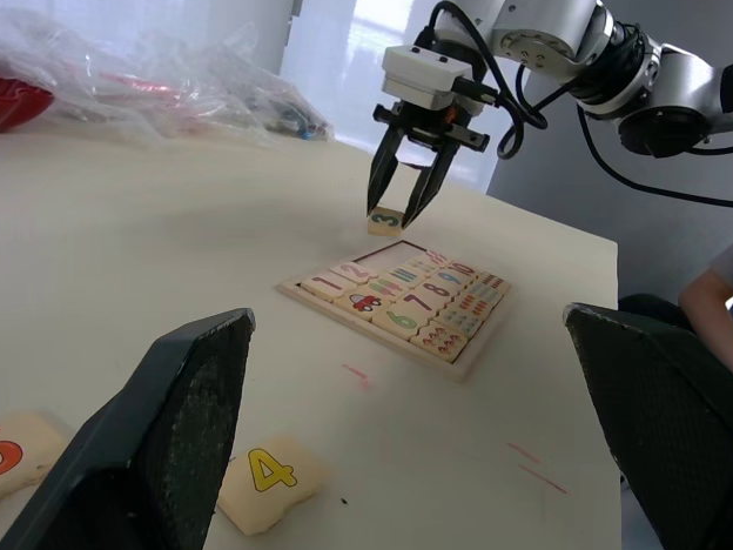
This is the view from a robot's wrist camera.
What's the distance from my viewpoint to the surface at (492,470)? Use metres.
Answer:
0.192 metres
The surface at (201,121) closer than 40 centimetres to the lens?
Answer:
nope
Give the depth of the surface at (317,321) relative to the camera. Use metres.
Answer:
0.268 metres
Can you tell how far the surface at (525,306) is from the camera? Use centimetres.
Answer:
38.6 centimetres
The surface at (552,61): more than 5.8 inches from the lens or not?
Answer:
yep
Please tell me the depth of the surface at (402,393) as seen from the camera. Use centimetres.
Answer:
22.6 centimetres
